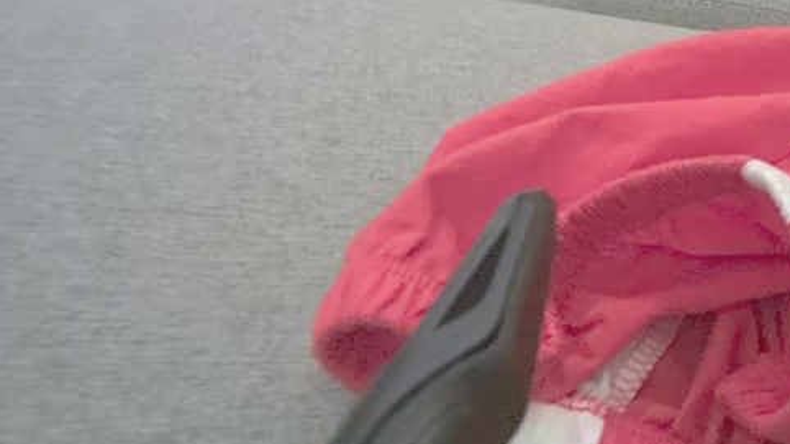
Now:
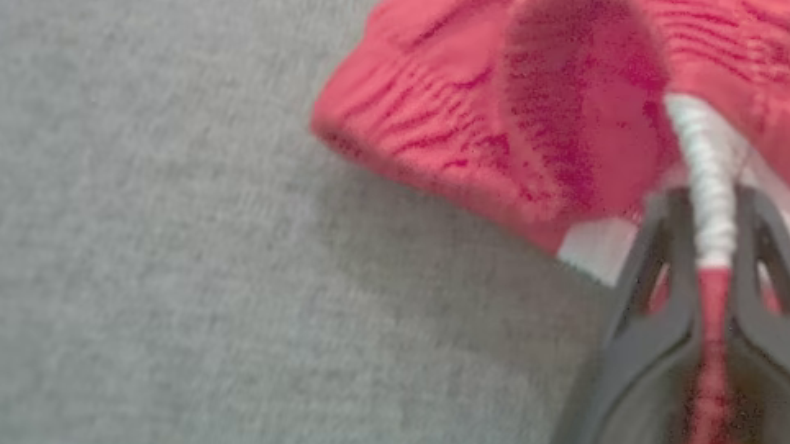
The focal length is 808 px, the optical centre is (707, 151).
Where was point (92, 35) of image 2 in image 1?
[80, 332]
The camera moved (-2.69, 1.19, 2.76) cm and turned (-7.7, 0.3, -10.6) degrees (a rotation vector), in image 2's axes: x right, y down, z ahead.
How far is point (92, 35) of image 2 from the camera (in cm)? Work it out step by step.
Match in image 1: (80, 332)
Lens distortion: too large to triangulate
Depth ≈ 14.4 cm
